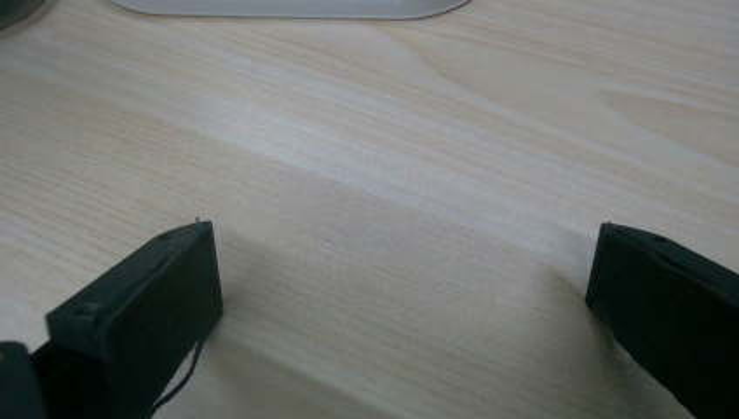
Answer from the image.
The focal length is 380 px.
Question: What is the depth value of pixel (384,117)?
Answer: 13 centimetres

Question: the depth at pixel (598,315)?
Answer: 10 centimetres

Question: distance from camera to pixel (537,95)?
Answer: 13 centimetres

Question: What's the distance from my viewpoint to pixel (328,173)?
Answer: 12 centimetres

Question: From the camera, how far is pixel (579,336)?
Answer: 9 centimetres

Question: Does pixel (340,281) lie beyond 7.9 centimetres of the camera?
Answer: Yep

Question: What's the depth to pixel (419,157)?
Answer: 12 centimetres

